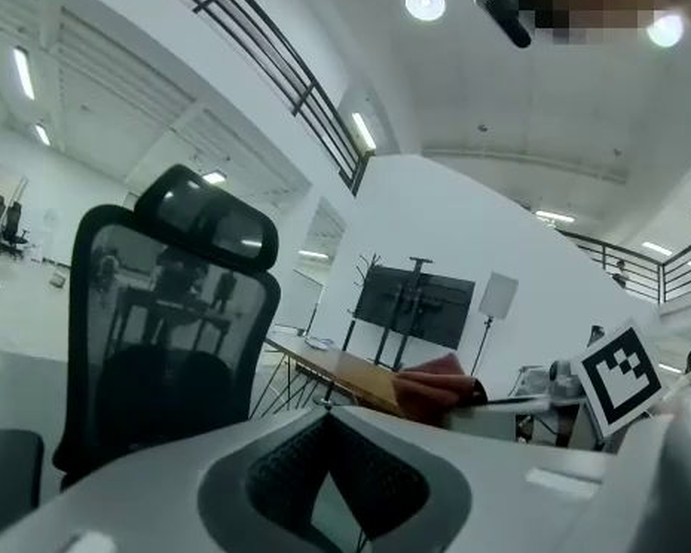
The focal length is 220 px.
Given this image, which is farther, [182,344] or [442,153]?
[442,153]

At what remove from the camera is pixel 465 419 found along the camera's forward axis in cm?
16.2

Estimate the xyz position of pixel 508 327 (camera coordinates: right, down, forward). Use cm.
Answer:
(174.9, 50.7, 209.2)

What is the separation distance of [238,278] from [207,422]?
381mm

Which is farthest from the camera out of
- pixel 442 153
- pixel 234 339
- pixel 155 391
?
pixel 442 153

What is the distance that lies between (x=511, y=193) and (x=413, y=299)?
16.471ft

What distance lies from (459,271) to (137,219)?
2.781 metres

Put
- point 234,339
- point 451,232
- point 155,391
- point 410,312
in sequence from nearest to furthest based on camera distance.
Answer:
point 155,391 → point 234,339 → point 410,312 → point 451,232

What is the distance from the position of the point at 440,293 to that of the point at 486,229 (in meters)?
1.128

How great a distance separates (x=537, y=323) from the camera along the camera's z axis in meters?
1.995

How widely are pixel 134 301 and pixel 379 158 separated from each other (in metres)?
4.032

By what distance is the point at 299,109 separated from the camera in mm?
2360

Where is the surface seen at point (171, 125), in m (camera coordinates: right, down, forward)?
(-2.017, -1.878, 2.006)

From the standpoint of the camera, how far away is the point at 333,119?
296.3cm

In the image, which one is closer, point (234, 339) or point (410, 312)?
point (234, 339)

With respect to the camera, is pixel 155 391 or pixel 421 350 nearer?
pixel 155 391

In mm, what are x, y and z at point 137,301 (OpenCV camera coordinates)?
(-407, 39, 337)

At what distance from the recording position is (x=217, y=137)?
240.4 cm

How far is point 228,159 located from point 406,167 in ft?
8.817

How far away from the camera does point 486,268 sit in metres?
2.394

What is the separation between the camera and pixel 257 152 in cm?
262.5

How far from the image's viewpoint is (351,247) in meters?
3.245

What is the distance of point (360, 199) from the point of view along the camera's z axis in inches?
137.33
